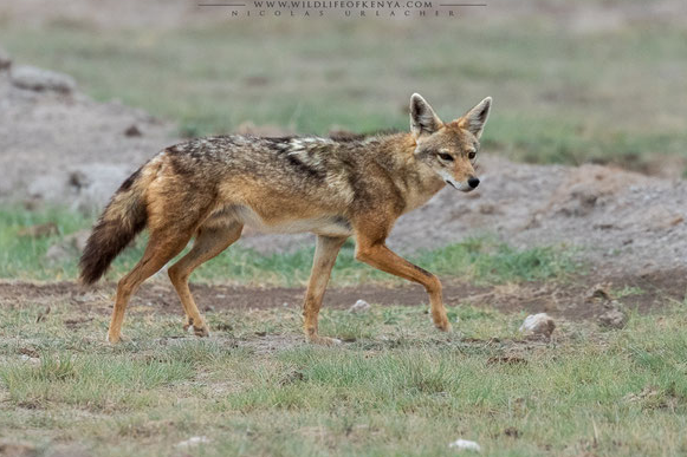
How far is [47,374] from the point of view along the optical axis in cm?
1374

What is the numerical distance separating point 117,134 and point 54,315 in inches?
523

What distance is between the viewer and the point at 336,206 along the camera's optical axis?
17.1 metres

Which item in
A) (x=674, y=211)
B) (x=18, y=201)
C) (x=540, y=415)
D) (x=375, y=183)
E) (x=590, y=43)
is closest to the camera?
(x=540, y=415)

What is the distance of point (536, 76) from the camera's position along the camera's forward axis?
47.2 meters

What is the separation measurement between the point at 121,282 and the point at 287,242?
7.95 meters

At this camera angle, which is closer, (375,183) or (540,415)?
(540,415)

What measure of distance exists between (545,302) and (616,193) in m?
4.64

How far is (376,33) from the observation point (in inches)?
2263

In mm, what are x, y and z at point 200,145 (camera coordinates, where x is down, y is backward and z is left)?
(-587, -16812, 1014)

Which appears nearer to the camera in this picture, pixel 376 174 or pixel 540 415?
pixel 540 415

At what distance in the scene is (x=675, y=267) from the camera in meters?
20.9

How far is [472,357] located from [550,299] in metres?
4.95

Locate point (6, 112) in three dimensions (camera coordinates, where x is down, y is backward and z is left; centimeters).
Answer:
(-163, -3340, 475)

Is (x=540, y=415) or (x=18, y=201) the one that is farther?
(x=18, y=201)

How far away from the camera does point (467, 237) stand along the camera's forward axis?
78.3 ft

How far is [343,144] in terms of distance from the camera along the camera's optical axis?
698 inches

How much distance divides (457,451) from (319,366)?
3229mm

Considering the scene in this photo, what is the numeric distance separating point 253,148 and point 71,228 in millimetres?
7829

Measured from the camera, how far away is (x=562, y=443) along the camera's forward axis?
467 inches

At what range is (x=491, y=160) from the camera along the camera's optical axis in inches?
1113

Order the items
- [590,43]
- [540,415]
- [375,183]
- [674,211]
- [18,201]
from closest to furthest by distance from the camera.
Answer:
[540,415] < [375,183] < [674,211] < [18,201] < [590,43]

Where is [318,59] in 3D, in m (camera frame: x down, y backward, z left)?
(-3.68, -51.66, 0.54)
